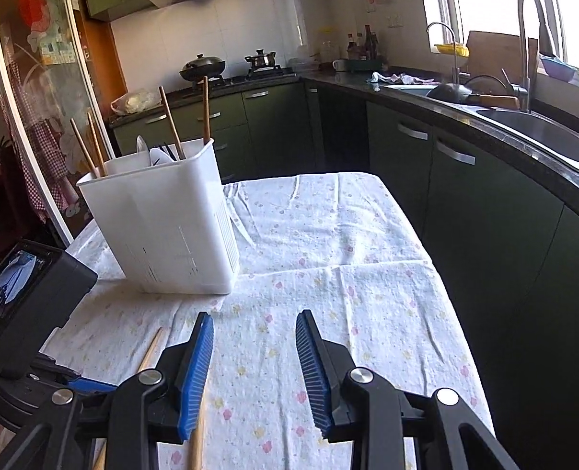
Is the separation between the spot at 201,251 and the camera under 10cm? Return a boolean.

False

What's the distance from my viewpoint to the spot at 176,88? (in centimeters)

200.0

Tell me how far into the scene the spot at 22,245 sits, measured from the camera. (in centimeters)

14.3

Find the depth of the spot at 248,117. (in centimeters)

175.8

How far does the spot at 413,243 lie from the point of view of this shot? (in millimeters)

344

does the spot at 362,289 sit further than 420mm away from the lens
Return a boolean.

False

